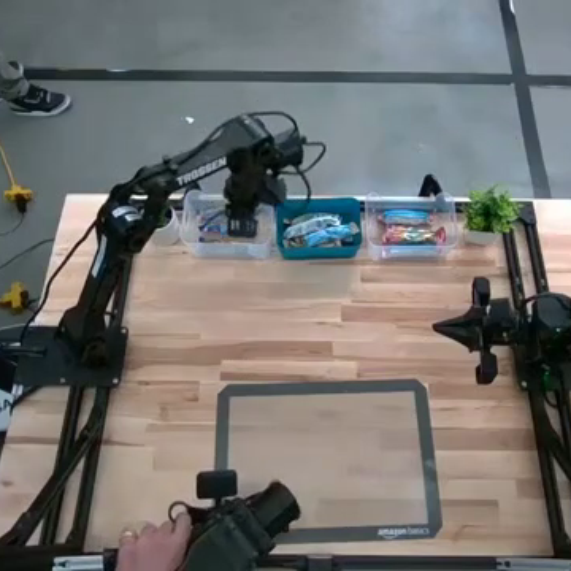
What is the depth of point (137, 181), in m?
0.767
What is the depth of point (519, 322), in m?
0.864
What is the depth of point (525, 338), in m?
0.861
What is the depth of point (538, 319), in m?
0.809
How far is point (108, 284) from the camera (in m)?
0.853
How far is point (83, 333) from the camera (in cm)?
90.0
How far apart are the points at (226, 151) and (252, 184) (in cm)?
12.1
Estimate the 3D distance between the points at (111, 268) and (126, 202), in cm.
11.1
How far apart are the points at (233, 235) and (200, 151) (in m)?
0.209
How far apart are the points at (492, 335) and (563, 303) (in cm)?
12.3
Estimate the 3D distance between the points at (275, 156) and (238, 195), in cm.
13.0
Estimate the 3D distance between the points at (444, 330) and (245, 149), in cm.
46.2
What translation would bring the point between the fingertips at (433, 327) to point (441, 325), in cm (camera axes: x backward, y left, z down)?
0.8, -1.2, -0.4
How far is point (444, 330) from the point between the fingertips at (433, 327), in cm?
2.2
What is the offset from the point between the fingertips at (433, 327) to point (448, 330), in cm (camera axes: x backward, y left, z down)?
1.6, -2.1, 0.4
